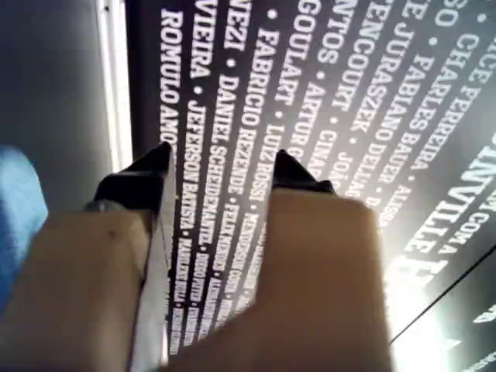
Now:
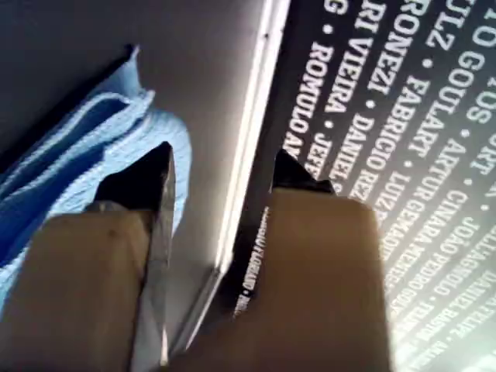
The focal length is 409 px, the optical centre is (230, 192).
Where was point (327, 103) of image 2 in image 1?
[191, 69]
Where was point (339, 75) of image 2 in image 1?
[194, 39]
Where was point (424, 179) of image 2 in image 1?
[296, 125]
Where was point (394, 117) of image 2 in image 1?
[255, 72]
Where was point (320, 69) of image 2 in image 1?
[175, 36]
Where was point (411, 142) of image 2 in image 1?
[277, 92]
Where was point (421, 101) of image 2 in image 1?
[276, 52]
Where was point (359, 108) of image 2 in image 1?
[222, 69]
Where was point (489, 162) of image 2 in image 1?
[346, 98]
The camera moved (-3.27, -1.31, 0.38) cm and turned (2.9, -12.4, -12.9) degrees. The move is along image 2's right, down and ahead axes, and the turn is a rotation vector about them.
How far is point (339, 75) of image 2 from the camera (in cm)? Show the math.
In image 1: (194, 39)
Lens distortion: small
Corrected for the turn = (194, 39) rotated by (-2.9, 12.4, 12.9) degrees = (315, 66)
Disparity in x = 315 − 339 = -24 px
Pixels from centre = 315 − 230 = 85 px
Depth = (focal length × move right − pixels from centre × move ahead) / disparity = (409 × (-3.27) − 85 × 0.38) / (-24) = (-1337.43 − 32.3) / (-24) = -1369.73 / (-24) = 57.1 cm
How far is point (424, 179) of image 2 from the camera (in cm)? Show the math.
In image 1: (296, 125)
Lens distortion: small
Corrected for the turn = (296, 125) rotated by (-2.9, 12.4, 12.9) degrees = (402, 170)
Disparity in x = 402 − 424 = -22 px
Pixels from centre = 402 − 230 = 172 px
Depth = (focal length × move right − pixels from centre × move ahead) / disparity = (409 × (-3.27) − 172 × 0.38) / (-22) = (-1337.43 − 65.36) / (-22) = -1402.79 / (-22) = 63.8 cm
